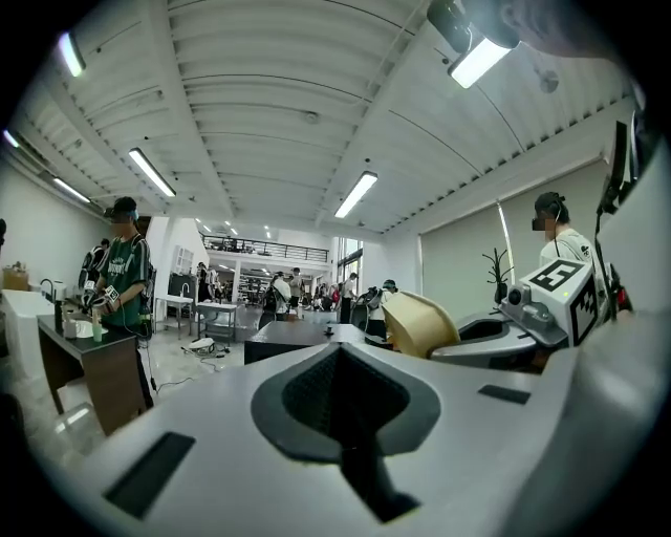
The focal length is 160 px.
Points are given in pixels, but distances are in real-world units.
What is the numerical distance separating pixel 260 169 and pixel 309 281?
3.593 m

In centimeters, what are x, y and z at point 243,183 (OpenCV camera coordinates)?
(-151.3, -137.0, 220.2)

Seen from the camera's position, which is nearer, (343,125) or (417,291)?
(343,125)

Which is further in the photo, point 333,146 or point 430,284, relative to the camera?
point 430,284

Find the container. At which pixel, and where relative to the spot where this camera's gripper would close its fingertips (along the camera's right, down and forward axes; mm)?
(417,323), offset (75, 5, 35)

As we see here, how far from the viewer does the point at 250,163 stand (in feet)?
5.907

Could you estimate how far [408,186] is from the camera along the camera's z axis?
215.8cm

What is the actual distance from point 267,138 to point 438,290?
11.344ft

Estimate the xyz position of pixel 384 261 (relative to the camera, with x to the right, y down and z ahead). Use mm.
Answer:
(1215, -124, 3908)

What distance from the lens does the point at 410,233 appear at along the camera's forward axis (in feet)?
10.260

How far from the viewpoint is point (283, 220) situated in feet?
10.942

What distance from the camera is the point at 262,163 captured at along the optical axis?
5.976 feet

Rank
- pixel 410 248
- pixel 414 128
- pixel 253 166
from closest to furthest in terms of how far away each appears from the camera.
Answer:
pixel 414 128 < pixel 253 166 < pixel 410 248

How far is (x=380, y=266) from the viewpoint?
4.060m

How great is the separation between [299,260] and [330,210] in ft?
6.305

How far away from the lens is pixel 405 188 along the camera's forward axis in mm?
2209

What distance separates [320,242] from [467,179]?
3753 millimetres

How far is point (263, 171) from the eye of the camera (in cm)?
198.2
